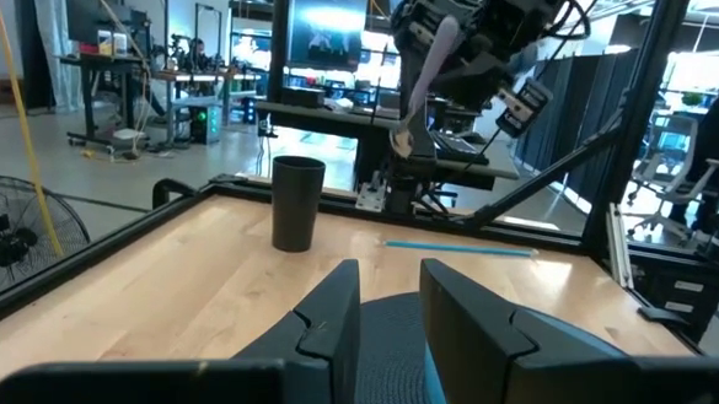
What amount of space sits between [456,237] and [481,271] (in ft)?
0.452

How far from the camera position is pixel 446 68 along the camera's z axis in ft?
1.431

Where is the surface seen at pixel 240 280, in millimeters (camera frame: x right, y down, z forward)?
(-152, 100, 502)

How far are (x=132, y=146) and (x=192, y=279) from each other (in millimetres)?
4150

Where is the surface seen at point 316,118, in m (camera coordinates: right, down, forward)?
(-0.130, -0.251, 1.194)

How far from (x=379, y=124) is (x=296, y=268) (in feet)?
2.194

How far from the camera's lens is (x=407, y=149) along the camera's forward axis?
0.731 meters

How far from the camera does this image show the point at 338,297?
8.1 centimetres

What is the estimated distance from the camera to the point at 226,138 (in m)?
5.167

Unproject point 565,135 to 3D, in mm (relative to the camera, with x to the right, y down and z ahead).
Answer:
(2324, -747, 4520)

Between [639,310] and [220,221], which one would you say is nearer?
[639,310]

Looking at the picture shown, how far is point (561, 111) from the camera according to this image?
15.362 ft

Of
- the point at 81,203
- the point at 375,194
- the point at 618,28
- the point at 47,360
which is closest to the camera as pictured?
the point at 47,360

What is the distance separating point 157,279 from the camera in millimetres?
479

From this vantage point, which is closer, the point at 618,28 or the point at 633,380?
the point at 633,380

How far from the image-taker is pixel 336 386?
63 millimetres

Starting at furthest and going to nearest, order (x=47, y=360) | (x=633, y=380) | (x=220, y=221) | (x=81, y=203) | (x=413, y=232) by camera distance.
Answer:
(x=81, y=203), (x=413, y=232), (x=220, y=221), (x=47, y=360), (x=633, y=380)

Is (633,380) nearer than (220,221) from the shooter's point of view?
Yes

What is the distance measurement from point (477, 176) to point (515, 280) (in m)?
0.552

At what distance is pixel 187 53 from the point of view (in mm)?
4529

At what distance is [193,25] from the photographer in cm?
472.8

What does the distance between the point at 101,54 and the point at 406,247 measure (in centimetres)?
406.4

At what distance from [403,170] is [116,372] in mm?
723
